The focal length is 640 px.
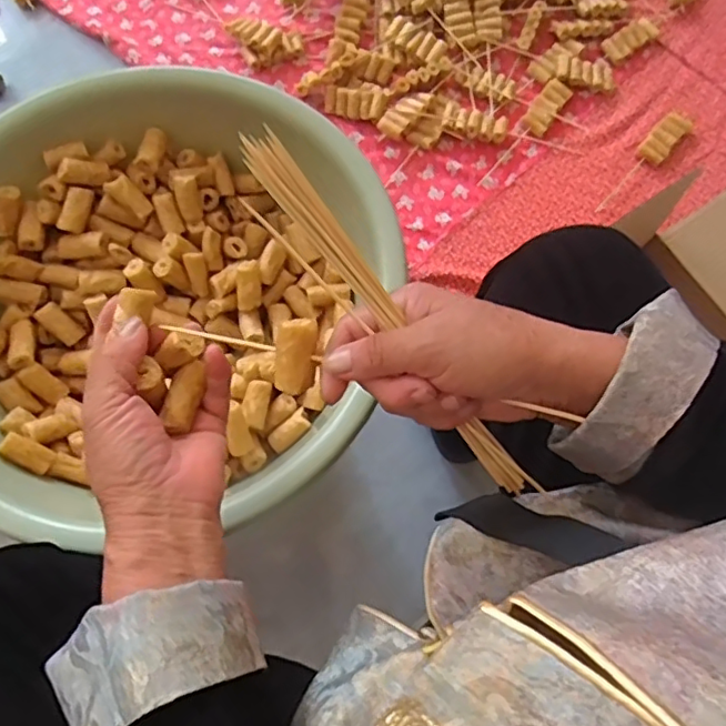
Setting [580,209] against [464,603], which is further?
[580,209]

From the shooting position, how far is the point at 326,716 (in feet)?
0.967

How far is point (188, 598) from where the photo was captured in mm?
304

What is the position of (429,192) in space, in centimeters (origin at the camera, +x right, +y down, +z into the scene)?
(9.9, -25.6, 95.2)

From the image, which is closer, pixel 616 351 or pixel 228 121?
pixel 616 351

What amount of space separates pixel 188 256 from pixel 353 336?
0.934 feet

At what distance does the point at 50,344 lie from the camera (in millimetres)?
587

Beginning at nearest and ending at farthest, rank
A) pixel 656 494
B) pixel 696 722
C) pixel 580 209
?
pixel 696 722
pixel 656 494
pixel 580 209

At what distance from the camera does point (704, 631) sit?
18.5cm

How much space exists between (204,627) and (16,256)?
40.9cm

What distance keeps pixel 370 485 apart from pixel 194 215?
0.408 m

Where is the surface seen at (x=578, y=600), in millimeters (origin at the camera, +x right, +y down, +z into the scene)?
(68, 74, 203)

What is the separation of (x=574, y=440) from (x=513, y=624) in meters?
0.159

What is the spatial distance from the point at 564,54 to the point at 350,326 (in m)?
0.859

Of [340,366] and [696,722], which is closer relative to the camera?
[696,722]

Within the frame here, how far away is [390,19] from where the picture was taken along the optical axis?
996mm

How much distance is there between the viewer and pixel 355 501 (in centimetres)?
81.8

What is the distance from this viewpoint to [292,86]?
0.997 m

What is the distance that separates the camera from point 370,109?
3.123 feet

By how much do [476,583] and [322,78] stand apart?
2.665 feet

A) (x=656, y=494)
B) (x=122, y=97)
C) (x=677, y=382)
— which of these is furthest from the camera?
(x=122, y=97)

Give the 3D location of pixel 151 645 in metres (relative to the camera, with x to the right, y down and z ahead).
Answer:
(-0.093, 0.124, 0.287)

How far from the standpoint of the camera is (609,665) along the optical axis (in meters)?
0.167
